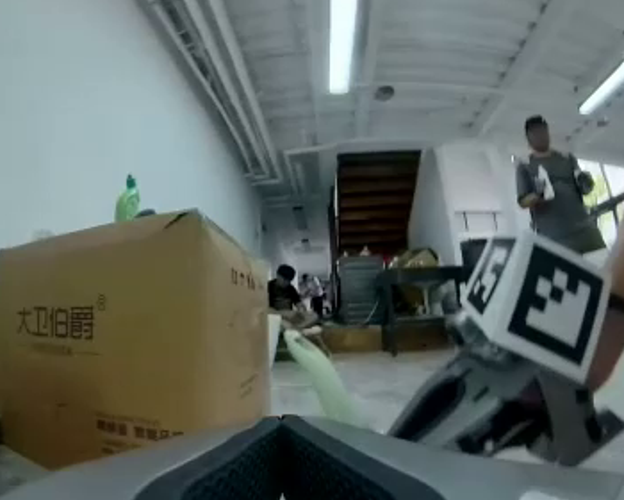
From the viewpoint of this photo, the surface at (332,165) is 400.8 centimeters away.
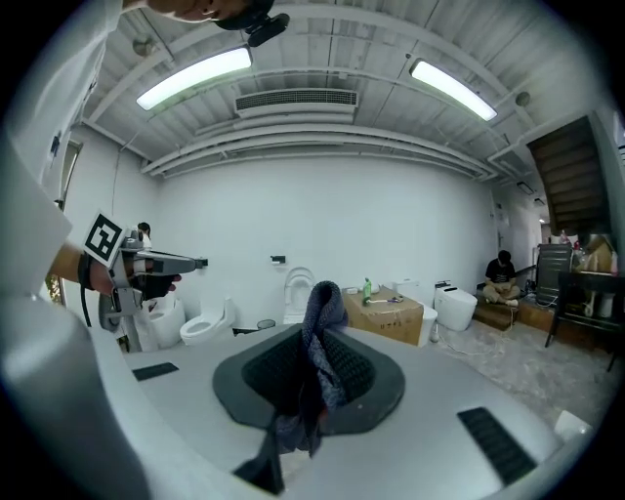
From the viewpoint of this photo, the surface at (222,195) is 183.8 centimeters away.
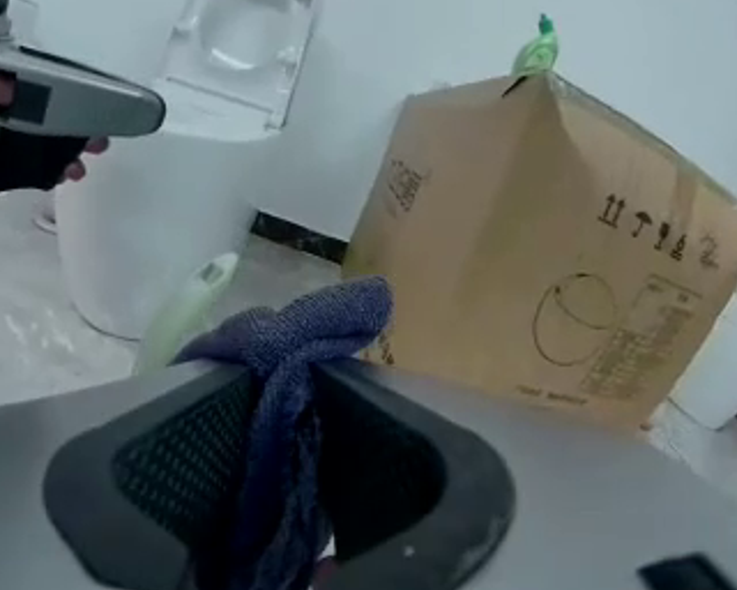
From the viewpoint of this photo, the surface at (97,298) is 50.9 centimeters away.
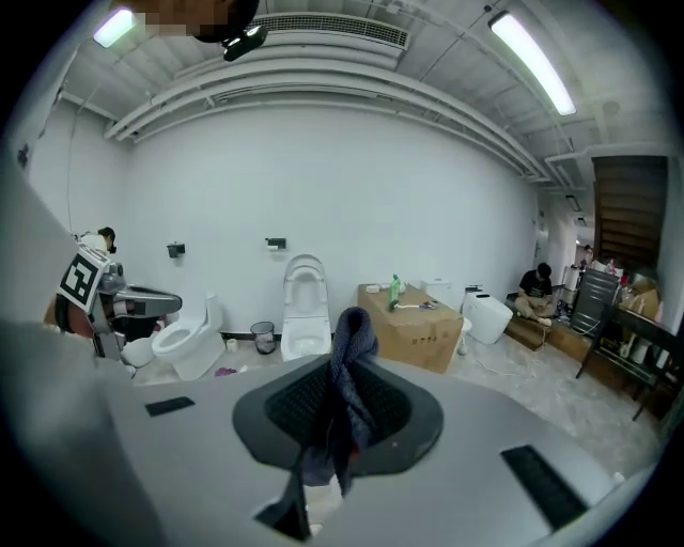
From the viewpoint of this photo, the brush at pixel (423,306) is 113.8 centimeters away.
